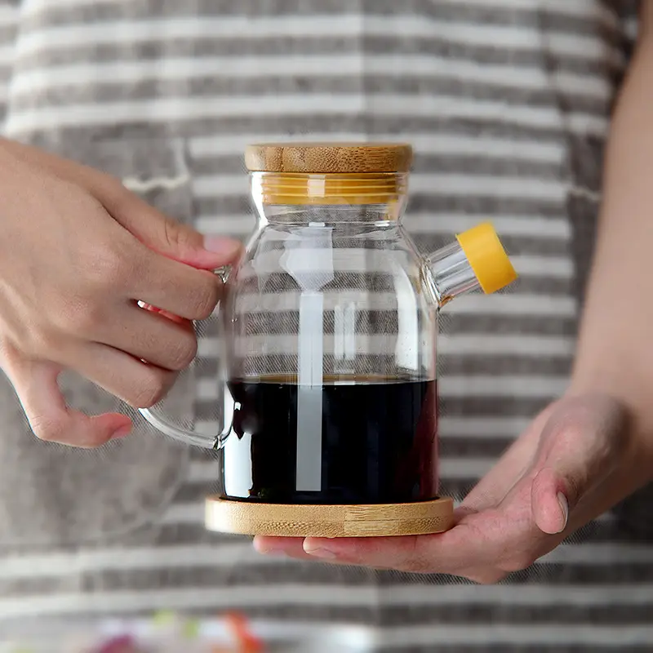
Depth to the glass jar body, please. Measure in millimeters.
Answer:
626 mm
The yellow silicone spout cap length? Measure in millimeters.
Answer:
27 mm
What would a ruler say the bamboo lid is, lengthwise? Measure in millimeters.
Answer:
66 mm
